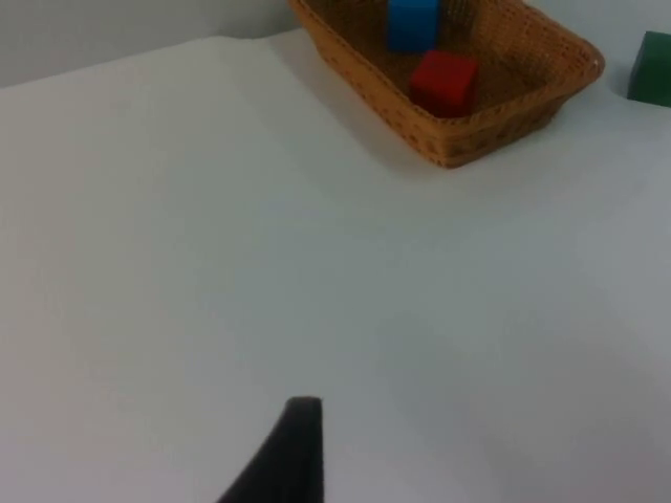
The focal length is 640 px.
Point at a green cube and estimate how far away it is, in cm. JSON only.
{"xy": [651, 73], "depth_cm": 61.4}
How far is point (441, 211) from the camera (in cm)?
54.9
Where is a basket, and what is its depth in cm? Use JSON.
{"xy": [535, 63], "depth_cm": 63.0}
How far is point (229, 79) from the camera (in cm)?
67.9
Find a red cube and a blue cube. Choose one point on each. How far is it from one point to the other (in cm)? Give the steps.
Red cube: pixel (444, 79), depth ≈ 56.5 cm
Blue cube: pixel (413, 18), depth ≈ 65.2 cm
Offset in the image plane ≈ 8.7 cm
Depth offset = 65.2 − 56.5 = 8.7 cm
Distance = √(offset in the image plane² + depth offset²) = √(8.7² + 8.7²) = 12.3 cm
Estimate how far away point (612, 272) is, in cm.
50.2
